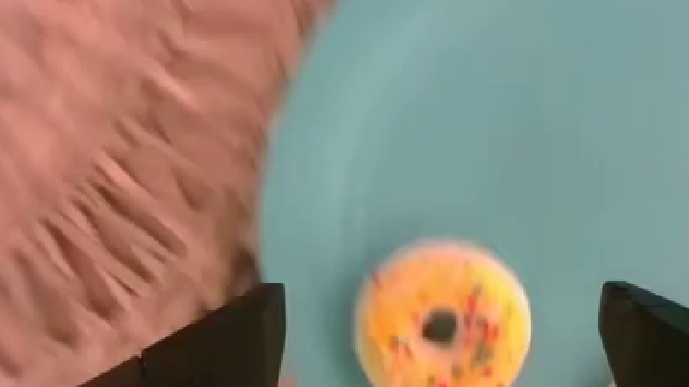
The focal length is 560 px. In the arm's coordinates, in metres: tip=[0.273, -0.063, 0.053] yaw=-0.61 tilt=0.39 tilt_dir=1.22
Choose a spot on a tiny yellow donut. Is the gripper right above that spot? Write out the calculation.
Tiny yellow donut: at (443, 338)
Where the gripper would land: (458, 288)
Offset right in the image ~ -0.004 m
Offset up in the image ~ -0.014 m
Image right, in the arm's axes = (cos(yaw), sin(yaw)) = (cos(-0.61), sin(-0.61)) = (0.820, -0.573)
Image up, in the arm's axes = (-sin(yaw), cos(yaw)) = (0.573, 0.820)
Move = offset right * image right + offset up * image up = -0.004 * (0.820, -0.573) + (-0.014) * (0.573, 0.820) = (-0.011, -0.009) m
New position = tip + move = (0.273, -0.063) + (-0.011, -0.009) = (0.262, -0.072) m
Distance to move = sqrt((-0.011)**2 + (-0.009)**2) = 0.014 m
Lined up (within 0.02 m)? 0.014 < 0.02, so yes
